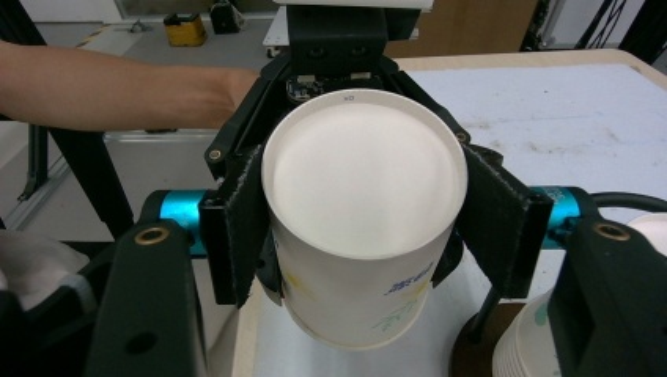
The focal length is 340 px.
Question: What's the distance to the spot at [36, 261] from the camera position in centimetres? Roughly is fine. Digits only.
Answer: 40

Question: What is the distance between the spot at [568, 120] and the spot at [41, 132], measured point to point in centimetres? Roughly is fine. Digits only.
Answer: 154

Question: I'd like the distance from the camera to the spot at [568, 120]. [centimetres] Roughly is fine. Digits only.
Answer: 40

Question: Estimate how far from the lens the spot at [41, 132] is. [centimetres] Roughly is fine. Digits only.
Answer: 120

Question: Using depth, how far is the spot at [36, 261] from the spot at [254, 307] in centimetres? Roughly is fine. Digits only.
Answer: 32

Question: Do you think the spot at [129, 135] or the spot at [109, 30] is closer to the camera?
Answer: spot at [129, 135]

